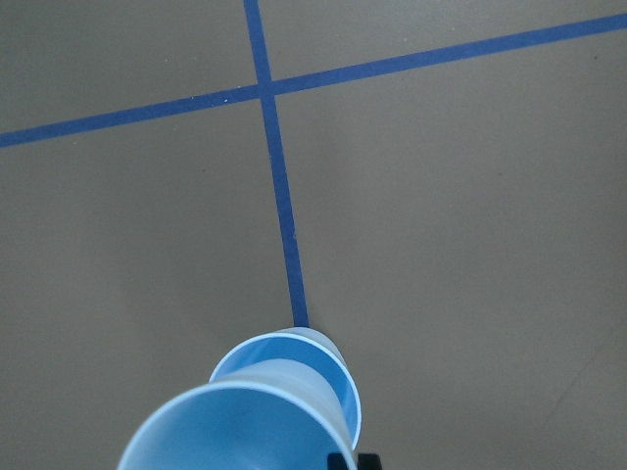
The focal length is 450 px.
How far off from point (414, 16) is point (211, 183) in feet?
0.59

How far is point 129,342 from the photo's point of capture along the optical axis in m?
0.31

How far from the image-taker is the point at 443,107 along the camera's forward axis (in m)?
0.30

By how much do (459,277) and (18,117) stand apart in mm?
332

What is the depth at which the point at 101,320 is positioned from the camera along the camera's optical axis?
315 mm

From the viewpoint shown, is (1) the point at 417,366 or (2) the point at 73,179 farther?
(2) the point at 73,179

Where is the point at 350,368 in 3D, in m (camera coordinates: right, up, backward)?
(0.024, -0.090, -0.300)

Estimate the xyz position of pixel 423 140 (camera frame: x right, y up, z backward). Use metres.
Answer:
(0.073, 0.062, -0.302)

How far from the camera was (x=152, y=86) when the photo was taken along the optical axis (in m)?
0.32

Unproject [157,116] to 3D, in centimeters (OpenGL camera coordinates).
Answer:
(-11.0, 8.3, -31.8)

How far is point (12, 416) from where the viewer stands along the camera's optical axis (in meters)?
0.32

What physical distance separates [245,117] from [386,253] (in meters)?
0.13

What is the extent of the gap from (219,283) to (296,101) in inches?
5.34

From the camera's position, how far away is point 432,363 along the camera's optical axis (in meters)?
0.30

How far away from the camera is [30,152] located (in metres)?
0.32

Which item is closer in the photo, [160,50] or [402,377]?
[402,377]

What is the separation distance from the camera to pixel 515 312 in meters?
0.29

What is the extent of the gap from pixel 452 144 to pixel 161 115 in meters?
0.20

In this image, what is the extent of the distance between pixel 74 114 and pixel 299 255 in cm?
19.1

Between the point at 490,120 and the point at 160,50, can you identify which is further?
the point at 160,50

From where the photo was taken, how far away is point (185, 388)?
1.016 ft
